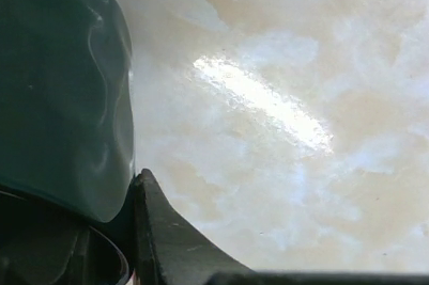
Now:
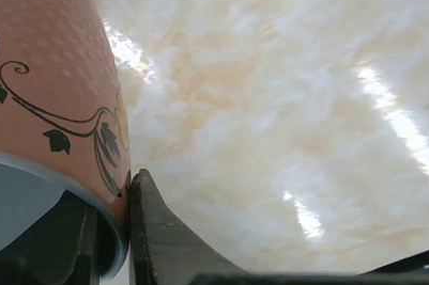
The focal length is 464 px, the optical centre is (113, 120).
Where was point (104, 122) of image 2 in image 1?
moved
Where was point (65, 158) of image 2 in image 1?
moved
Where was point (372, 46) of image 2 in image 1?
out of view
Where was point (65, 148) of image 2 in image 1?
moved
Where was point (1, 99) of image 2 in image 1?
moved
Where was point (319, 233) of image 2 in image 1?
out of view
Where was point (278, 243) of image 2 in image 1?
out of view
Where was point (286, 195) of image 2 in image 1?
out of view
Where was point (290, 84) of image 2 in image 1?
out of view
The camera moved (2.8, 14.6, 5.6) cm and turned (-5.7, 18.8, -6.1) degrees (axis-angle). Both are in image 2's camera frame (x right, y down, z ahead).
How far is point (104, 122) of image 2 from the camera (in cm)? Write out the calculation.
Same point in image 1: it moved, so can't triangulate
Estimated depth: about 12.4 cm
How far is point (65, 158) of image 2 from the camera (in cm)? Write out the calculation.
Same point in image 1: it moved, so can't triangulate
Estimated depth: about 10.4 cm
